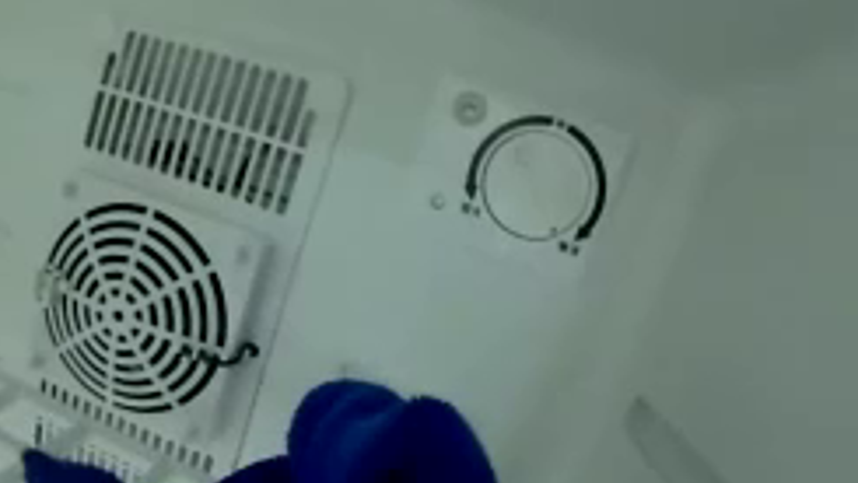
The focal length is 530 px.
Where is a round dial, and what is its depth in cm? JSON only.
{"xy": [537, 176], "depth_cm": 16.7}
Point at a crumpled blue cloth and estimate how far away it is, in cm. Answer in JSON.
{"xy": [372, 477], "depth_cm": 9.9}
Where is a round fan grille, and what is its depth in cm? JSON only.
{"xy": [148, 306], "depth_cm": 18.1}
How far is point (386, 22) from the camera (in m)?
0.164
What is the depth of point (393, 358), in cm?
18.3
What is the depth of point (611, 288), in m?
0.167
